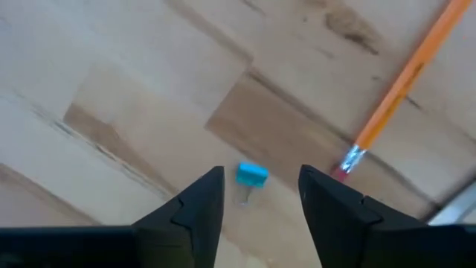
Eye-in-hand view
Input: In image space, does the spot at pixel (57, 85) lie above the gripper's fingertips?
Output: yes
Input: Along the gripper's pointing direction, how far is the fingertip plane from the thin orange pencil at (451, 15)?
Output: 0.030 m
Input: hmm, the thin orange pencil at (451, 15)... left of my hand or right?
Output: right
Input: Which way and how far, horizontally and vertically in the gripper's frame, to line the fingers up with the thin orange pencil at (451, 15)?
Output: right 0.087 m and up 0.068 m
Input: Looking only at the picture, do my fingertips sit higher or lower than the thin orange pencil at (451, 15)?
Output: lower
